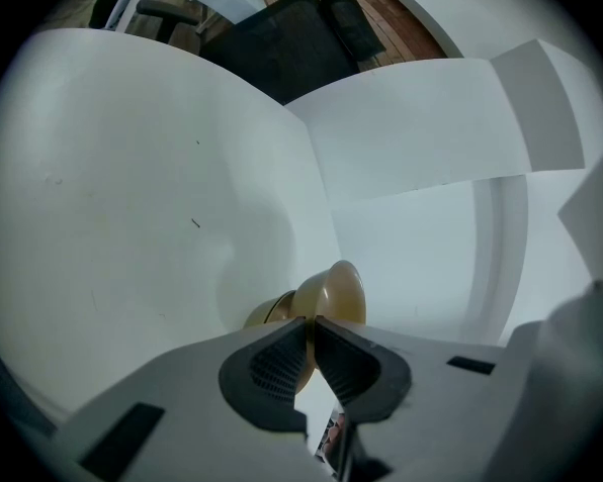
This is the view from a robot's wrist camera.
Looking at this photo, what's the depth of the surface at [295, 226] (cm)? 27.4 cm.
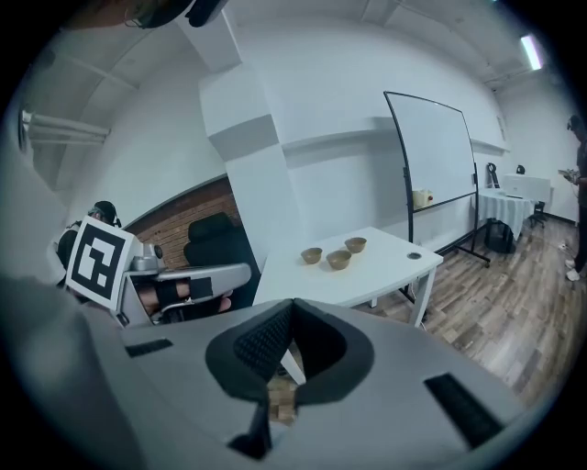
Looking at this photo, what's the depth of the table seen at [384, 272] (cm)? 45.6 cm.
